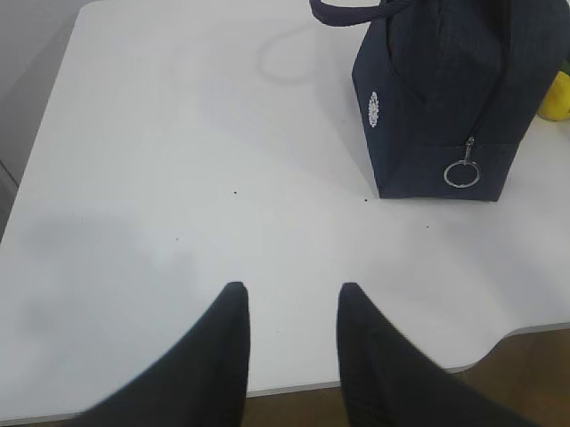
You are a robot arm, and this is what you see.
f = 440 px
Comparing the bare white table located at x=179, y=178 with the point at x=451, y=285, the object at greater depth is the bare white table located at x=179, y=178.
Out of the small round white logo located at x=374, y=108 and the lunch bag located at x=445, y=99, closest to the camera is the lunch bag.
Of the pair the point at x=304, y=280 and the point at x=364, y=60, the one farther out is the point at x=364, y=60.
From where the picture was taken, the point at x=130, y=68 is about 23.4 in away.
